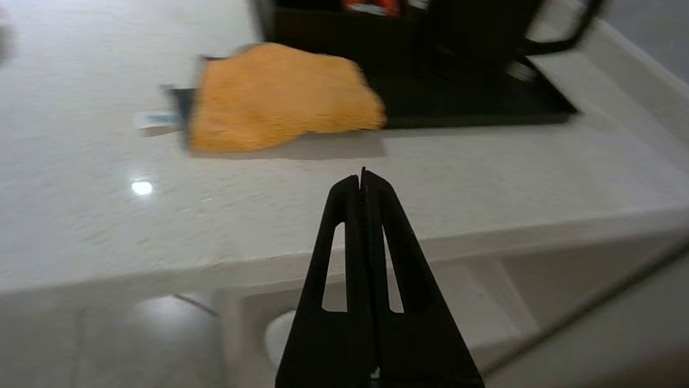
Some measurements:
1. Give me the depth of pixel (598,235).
394 mm.
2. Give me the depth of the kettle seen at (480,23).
435 mm.
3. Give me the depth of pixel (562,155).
427 mm.
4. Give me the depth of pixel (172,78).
377 mm.
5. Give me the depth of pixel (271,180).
325 mm.
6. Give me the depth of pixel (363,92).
360 mm.
